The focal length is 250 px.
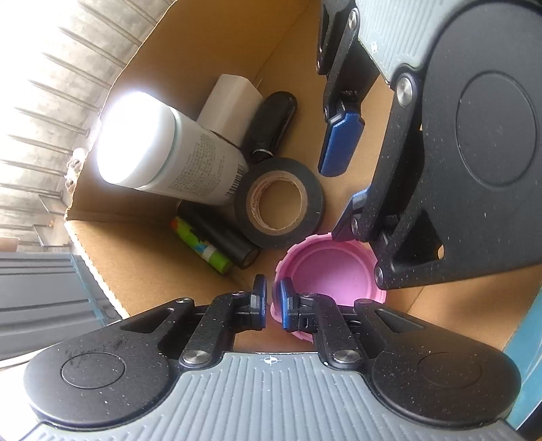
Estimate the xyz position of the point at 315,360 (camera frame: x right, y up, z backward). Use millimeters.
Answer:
(11, -37, -60)

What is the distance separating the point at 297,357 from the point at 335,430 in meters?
0.025

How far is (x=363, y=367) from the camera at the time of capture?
5.8cm

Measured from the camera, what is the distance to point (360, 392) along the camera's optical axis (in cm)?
4.8

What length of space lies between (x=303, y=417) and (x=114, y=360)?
0.051 meters

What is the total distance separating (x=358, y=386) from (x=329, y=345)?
1.7cm

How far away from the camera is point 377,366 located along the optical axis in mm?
54

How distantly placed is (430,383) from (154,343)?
7.7 centimetres

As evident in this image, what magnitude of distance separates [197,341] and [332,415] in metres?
0.044

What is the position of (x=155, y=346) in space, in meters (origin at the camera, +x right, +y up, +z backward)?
(-0.034, -0.036, -0.061)

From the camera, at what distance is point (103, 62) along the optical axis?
3.304 feet

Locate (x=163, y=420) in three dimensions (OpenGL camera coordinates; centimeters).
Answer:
(-2.4, -4.4, -3.9)

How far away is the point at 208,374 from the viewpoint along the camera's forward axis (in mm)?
54

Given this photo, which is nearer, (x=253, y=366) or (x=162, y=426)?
(x=162, y=426)

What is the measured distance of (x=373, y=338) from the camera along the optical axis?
72 millimetres

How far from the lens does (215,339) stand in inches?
2.73

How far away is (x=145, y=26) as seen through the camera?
3.342 ft

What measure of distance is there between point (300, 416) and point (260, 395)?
11 mm

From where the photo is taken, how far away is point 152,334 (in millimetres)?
67
